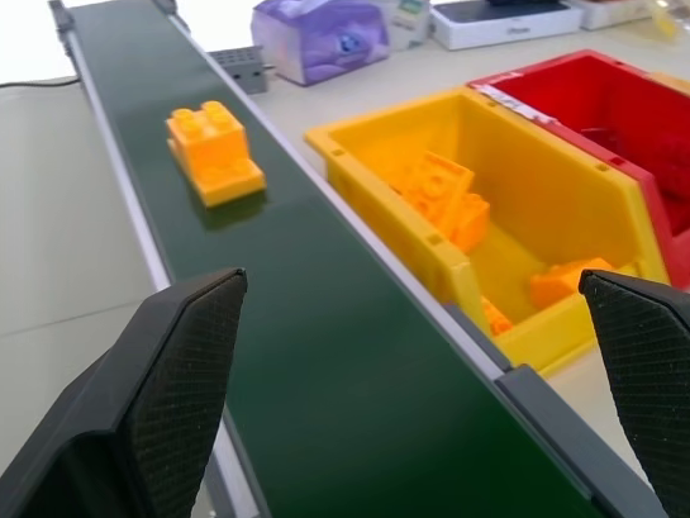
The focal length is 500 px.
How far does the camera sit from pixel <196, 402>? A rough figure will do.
78mm.
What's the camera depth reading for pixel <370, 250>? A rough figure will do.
210mm.
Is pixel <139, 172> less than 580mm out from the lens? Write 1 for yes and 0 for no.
1
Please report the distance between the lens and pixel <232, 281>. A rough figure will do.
98mm.
